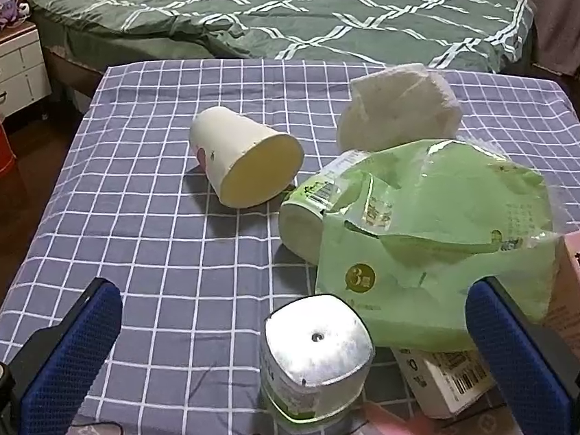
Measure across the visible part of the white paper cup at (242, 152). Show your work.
True span ≈ 7.2 cm
Edge pixels: (221, 203), (256, 122)
Apparent span = √((256 − 221)² + (203 − 122)²) = 88 px
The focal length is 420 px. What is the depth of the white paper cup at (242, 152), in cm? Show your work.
Depth = focal length × true span ÷ apparent span = 420 × 7.2 ÷ 88 = 34.4 cm
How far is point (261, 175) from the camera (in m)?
0.347
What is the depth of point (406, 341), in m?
0.206
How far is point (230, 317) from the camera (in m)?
0.269
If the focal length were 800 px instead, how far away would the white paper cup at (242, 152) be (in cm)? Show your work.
Depth = focal length × true span ÷ apparent span = 800 × 7.2 ÷ 88 = 65.5 cm
